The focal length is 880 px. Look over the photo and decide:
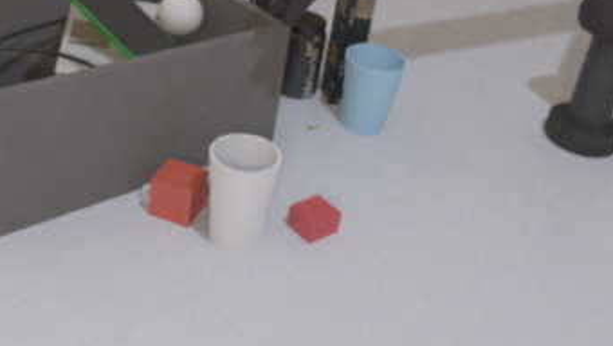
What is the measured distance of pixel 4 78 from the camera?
1.155 metres

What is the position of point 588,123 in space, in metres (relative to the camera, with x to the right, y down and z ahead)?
(0.392, -0.070, 1.244)

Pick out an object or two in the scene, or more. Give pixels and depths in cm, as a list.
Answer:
- block (314, 218): 98.0 cm
- ball (181, 13): 107.7 cm
- phone (118, 15): 102.7 cm
- cup (370, 87): 115.5 cm

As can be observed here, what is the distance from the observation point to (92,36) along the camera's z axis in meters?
1.058

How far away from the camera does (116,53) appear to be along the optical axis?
41.15 inches

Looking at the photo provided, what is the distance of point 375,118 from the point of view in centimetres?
118.9

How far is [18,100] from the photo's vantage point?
0.841 metres

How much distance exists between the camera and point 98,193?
38.61 inches

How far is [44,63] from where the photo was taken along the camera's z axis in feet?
3.895

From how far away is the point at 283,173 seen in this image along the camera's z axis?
109.9 cm
